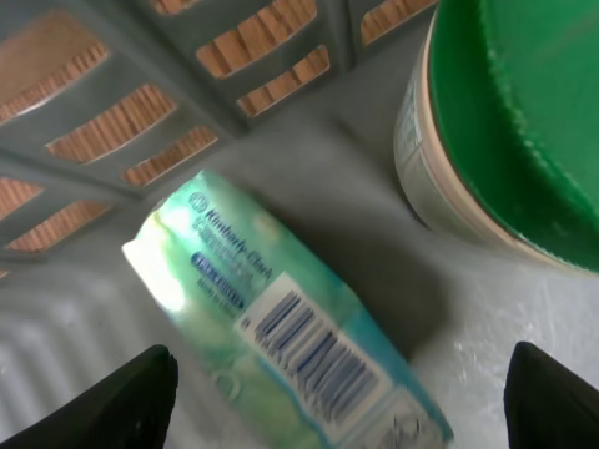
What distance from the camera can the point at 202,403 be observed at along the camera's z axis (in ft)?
0.436

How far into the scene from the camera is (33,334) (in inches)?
5.61

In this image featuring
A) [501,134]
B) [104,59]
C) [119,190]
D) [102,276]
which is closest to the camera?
[501,134]

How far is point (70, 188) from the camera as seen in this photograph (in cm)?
10.0

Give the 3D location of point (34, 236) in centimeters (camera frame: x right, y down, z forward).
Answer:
(-6.9, 0.3, 11.1)

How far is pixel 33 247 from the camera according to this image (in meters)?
0.116

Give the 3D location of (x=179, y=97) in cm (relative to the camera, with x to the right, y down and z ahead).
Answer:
(-2.5, -2.7, 8.8)

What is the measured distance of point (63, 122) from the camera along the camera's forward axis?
79 mm

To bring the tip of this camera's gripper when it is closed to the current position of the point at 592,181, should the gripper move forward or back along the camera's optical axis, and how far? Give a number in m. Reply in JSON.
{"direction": "back", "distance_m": 0.055}

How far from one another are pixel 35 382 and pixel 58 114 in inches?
4.34

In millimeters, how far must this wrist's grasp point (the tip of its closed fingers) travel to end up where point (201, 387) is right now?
56

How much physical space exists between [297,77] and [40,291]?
4.18 inches

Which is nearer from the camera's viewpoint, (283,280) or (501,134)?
(501,134)

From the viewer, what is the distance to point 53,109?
0.074 m

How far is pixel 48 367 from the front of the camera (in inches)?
5.62

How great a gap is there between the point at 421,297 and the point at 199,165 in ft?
0.255

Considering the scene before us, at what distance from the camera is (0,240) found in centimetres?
10.4

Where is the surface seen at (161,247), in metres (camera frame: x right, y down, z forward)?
(-0.029, 0.005, 0.087)

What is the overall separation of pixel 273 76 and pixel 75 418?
0.259 feet

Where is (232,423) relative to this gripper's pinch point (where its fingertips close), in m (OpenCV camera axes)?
(-0.027, 0.030, 0.037)

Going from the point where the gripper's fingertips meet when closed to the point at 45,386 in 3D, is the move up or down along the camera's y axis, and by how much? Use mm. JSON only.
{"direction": "down", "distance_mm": 21}

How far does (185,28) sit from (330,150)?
6.1cm

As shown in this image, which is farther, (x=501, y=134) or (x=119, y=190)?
(x=119, y=190)

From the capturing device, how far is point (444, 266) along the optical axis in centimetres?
12.3

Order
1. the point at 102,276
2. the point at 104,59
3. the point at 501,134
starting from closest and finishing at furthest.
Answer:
the point at 501,134 < the point at 104,59 < the point at 102,276

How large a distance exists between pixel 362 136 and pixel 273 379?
0.247ft

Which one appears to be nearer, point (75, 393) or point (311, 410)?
point (311, 410)
